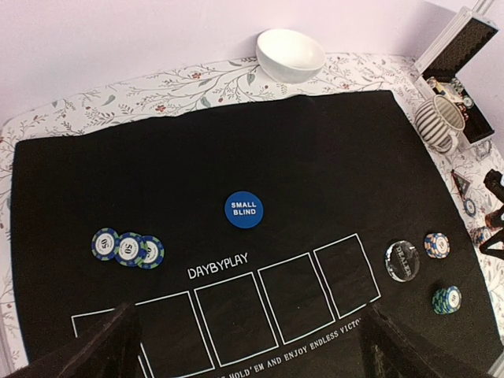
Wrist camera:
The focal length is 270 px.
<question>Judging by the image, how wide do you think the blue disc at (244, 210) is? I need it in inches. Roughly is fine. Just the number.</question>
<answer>2</answer>
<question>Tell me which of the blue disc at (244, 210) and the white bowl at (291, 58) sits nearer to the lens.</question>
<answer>blue disc</answer>
